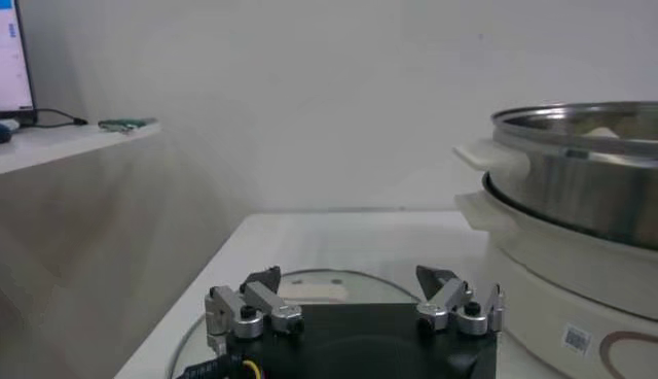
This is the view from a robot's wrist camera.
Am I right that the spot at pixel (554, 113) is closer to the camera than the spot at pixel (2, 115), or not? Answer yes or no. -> yes
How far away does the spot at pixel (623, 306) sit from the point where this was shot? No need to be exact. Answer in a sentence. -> I'd estimate 10 in.
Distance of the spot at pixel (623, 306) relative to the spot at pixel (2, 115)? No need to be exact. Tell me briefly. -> Roughly 36 in.
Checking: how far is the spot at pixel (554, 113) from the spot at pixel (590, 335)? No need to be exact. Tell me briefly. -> Straight line: 11 in.
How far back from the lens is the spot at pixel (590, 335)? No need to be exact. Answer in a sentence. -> The camera is 10 in from the spot at pixel (590, 335).
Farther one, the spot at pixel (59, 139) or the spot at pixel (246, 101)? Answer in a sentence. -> The spot at pixel (246, 101) is the farther one.
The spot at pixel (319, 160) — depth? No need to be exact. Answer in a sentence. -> I'd estimate 27 in.
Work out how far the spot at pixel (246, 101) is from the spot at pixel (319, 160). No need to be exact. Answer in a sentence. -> My estimate is 7 in.
